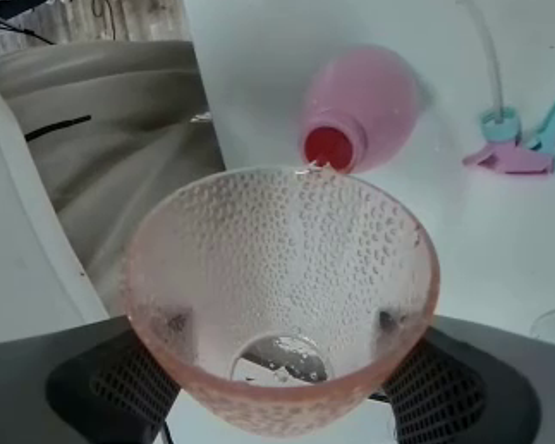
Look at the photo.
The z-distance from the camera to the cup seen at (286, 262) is 10.4 centimetres.
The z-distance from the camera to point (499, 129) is 15.6 centimetres.
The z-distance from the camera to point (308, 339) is 11.6 centimetres.
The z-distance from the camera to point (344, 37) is 18.6 centimetres.
